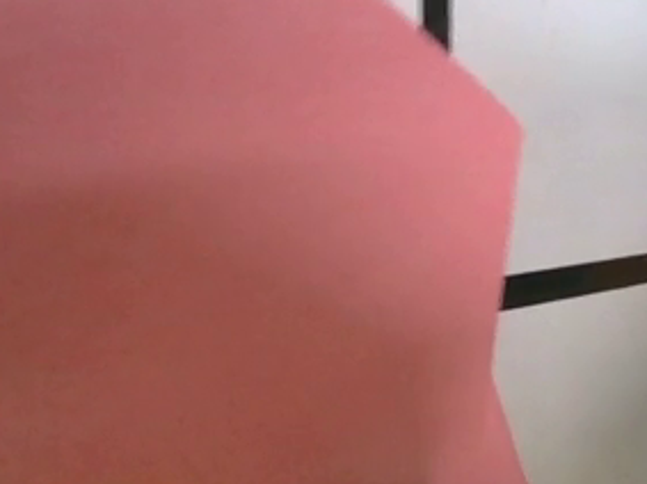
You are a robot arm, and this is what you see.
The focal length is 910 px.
[INFO] pixel <90, 297> camera distance (mm): 76
[INFO] depth at pixel <261, 373> (mm): 85
[INFO] estimated 3D distance, pixel <261, 373> to pixel <597, 402> (mm): 50
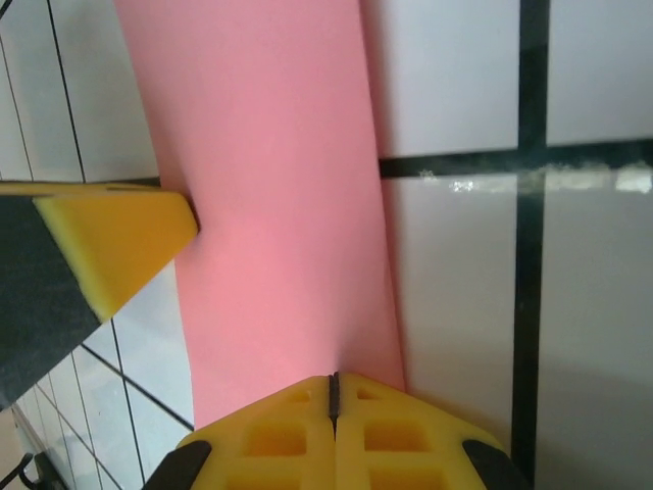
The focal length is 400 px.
[INFO] pixel <90, 223> camera distance (mm): 101
[INFO] depth at pixel <243, 262> (mm): 115
[INFO] estimated 3D distance, pixel <149, 69> to pixel <335, 333> (mm): 103
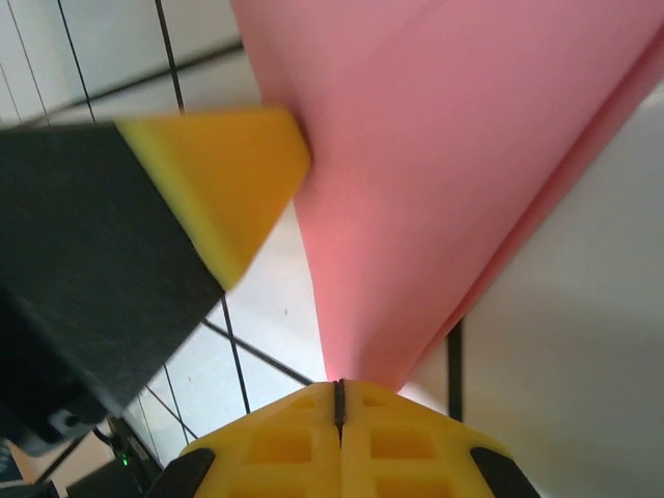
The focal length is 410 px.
[INFO] pixel <222, 102> camera distance (mm): 118
[INFO] depth at pixel <189, 30> (mm): 118
[INFO] estimated 3D distance, pixel <476, 193> to pixel <374, 20> (mm): 37
